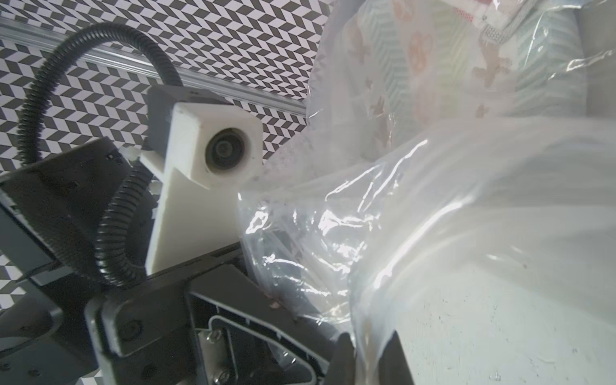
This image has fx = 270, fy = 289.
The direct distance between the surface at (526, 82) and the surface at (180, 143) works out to 176 mm.
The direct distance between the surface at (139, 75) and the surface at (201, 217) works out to 712 mm.
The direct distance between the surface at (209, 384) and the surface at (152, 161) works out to 95 mm.
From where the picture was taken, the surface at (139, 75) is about 689 mm away.
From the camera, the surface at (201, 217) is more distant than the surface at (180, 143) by 23 mm.
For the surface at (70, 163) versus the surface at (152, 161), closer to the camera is the surface at (152, 161).
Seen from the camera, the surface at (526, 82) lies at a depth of 136 mm.
